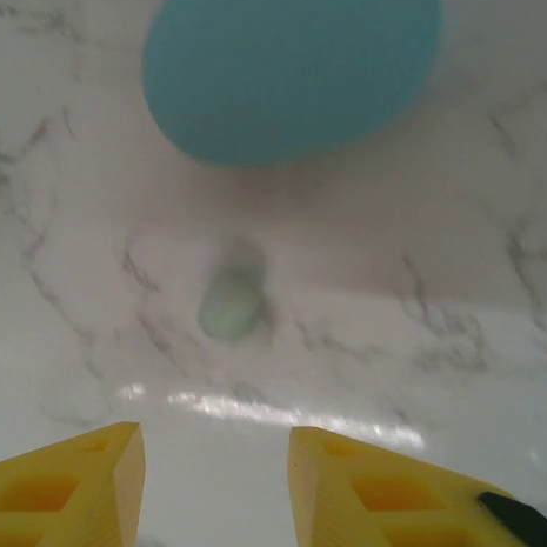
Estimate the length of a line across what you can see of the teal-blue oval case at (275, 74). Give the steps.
Real span ~ 5.6 cm
Opposite edges: (144, 74), (427, 74)
Span in the image = 427 - 144 = 283 px
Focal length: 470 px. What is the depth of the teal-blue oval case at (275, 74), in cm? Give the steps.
Distance = focal length * real span / span in the image = 470 * 5.6 / 283 = 9.3 cm
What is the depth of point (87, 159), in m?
0.14
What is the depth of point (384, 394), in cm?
12.7
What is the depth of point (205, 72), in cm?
9.4
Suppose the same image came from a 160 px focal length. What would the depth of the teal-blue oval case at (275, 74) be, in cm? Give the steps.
Distance = focal length * real span / span in the image = 160 * 5.6 / 283 = 3.2 cm
